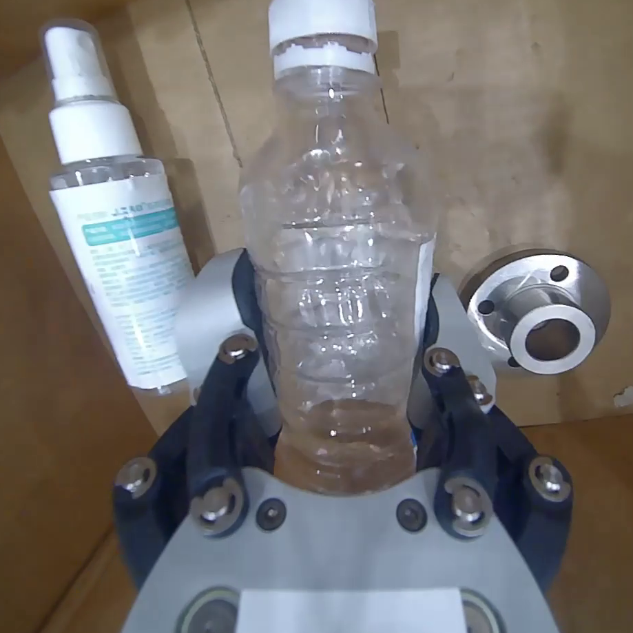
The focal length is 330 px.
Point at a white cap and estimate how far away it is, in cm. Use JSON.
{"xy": [315, 7], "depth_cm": 8.0}
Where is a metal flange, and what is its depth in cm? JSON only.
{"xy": [538, 330], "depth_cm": 13.4}
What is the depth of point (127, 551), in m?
0.06
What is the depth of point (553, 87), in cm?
10.8
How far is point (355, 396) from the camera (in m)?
0.10
